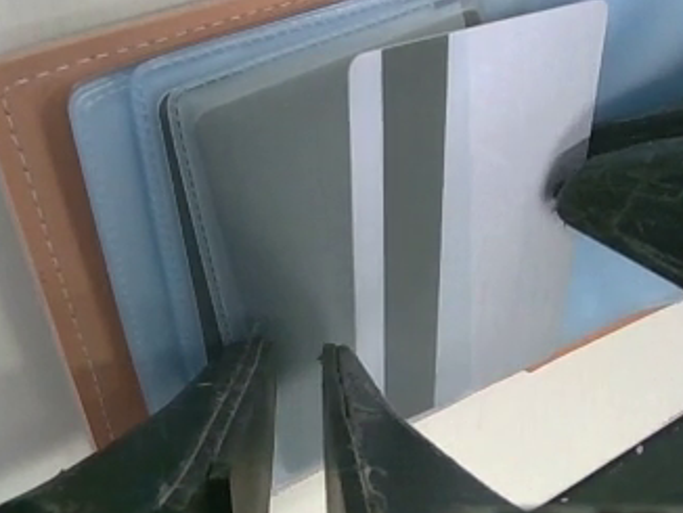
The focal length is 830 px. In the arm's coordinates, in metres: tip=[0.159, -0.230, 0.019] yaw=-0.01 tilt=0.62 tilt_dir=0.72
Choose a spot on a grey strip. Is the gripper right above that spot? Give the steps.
Grey strip: pixel (413, 68)
Where the gripper would land: (259, 319)
Gap right in the image ≈ 0.029 m
Gap up in the image ≈ 0.045 m
Image right, in the arm's axes = (cos(yaw), sin(yaw)) = (cos(-0.01), sin(-0.01)) = (1.000, -0.010)
Image up, in the arm's axes = (-sin(yaw), cos(yaw)) = (0.010, 1.000)
Move = gap right × image right + gap up × image up = 0.029 × (1.000, -0.010) + 0.045 × (0.010, 1.000) = (0.029, 0.045) m
Goal = tip + move = (0.159, -0.230) + (0.029, 0.045) = (0.188, -0.185) m
Length of the move = √(0.029² + 0.045²) = 0.054 m
Lined up (within 0.02 m)? 0.054 ≥ 0.02, so no
